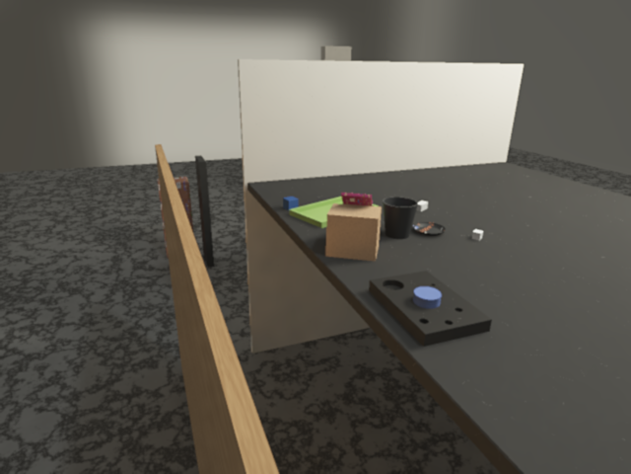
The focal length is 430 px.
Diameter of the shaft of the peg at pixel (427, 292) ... 45mm
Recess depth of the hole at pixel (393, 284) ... 12mm
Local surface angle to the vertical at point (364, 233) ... 0°
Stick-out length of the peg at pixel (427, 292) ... 17mm
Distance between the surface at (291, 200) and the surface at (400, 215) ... 348mm
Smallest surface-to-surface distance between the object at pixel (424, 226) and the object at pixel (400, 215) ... 15mm
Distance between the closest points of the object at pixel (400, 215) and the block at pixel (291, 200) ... 281mm
